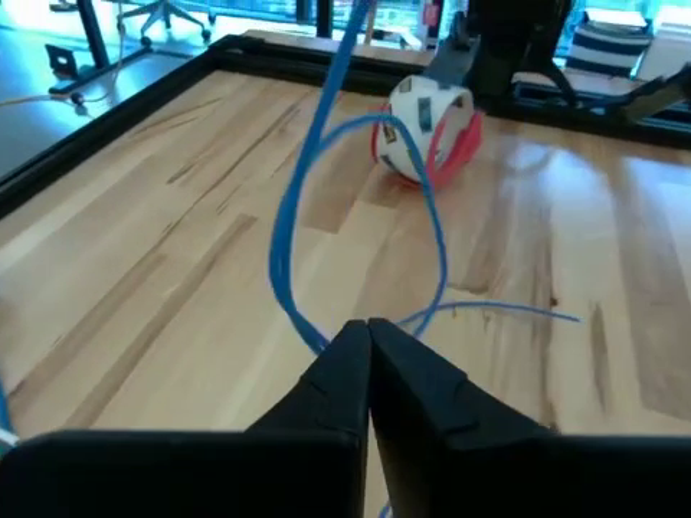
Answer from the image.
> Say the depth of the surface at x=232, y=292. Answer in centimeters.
33.0
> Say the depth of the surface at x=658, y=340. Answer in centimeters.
32.4
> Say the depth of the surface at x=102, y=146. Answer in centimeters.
46.7
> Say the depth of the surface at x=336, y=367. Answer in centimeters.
7.7
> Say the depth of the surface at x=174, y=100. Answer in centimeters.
55.9
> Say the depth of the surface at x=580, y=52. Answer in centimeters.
255.0
